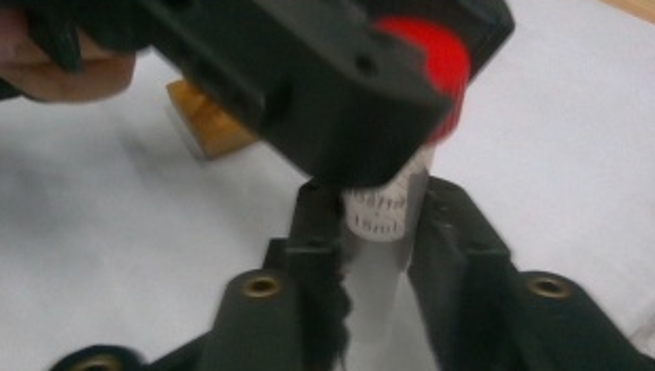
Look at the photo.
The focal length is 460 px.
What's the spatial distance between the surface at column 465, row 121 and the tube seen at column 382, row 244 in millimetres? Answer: ~227 mm
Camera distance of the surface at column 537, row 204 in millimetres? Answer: ~249 mm
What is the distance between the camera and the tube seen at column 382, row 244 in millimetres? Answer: ~91 mm
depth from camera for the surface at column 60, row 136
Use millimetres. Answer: ~295 mm
